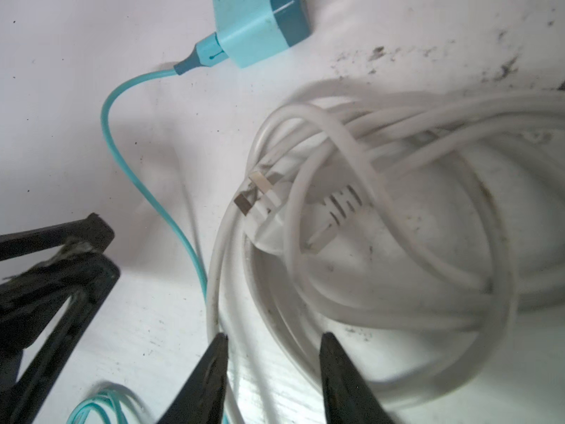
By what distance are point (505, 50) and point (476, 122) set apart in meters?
0.03

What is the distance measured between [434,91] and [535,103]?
0.03 metres

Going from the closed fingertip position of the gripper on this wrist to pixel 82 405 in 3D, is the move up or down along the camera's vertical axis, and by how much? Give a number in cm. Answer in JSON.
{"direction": "down", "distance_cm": 8.4}

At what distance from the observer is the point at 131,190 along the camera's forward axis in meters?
0.17

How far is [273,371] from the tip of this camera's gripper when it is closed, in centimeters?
4.6

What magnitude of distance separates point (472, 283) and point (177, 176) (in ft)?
0.54

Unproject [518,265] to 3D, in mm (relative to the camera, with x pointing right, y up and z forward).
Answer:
(92, -20, 96)

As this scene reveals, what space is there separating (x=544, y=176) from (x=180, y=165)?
17.9 cm

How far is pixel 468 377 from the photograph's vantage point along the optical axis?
0.10m

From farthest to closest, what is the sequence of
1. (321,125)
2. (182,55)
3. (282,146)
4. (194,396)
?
(182,55) > (282,146) > (321,125) > (194,396)

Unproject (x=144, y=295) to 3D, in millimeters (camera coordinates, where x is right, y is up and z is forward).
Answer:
(-95, -54, 163)

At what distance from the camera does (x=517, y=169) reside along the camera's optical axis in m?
0.10

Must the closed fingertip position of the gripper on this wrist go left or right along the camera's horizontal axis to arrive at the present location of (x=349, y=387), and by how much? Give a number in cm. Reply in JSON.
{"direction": "right", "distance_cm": 2.3}

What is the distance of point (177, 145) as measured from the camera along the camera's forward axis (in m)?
0.16

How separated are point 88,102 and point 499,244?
282 millimetres

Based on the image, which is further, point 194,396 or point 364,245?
point 364,245

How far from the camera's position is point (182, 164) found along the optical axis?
0.508ft

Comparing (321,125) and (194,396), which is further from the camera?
(321,125)

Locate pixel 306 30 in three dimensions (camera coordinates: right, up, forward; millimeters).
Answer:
(13, 90, 125)

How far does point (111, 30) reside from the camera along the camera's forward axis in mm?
187

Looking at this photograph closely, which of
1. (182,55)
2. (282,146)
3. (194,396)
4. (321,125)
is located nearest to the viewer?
(194,396)

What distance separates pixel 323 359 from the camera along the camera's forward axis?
0.09 m

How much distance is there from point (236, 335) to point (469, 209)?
129 mm

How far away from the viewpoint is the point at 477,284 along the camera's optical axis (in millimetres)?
95

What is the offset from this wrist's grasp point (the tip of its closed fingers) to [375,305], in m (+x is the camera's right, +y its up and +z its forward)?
(0.047, 0.008, 0.018)

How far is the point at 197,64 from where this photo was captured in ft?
0.46

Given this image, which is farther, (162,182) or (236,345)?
(162,182)
